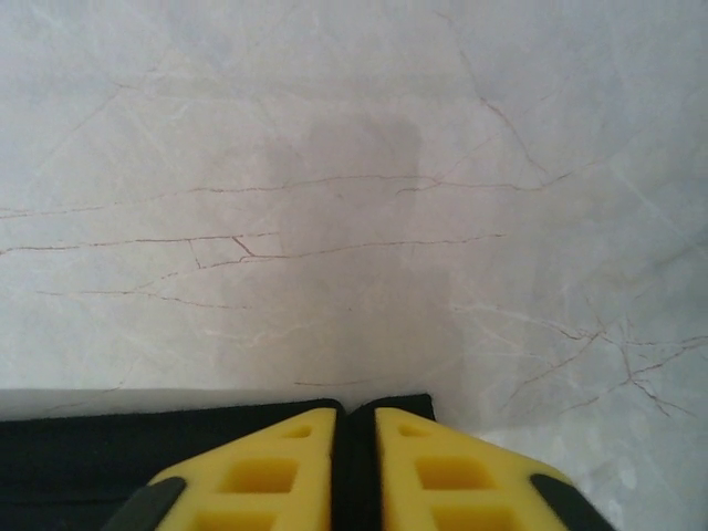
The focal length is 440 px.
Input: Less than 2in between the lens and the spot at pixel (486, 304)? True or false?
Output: False.
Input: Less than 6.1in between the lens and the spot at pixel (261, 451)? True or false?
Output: True.
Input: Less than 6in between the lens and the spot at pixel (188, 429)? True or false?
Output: True.
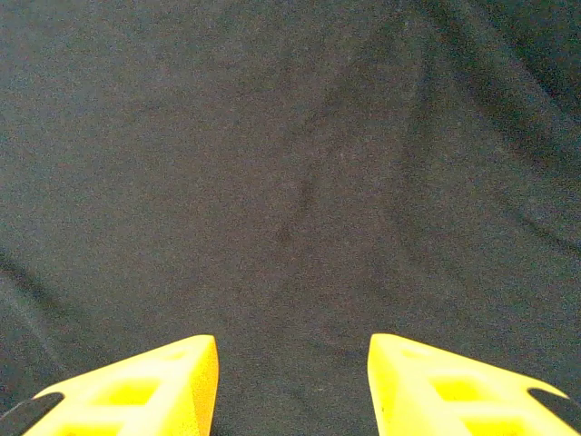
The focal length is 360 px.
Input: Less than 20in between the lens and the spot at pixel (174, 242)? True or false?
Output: True.
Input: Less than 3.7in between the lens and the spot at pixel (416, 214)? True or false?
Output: False.
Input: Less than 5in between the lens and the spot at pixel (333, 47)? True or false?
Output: False.
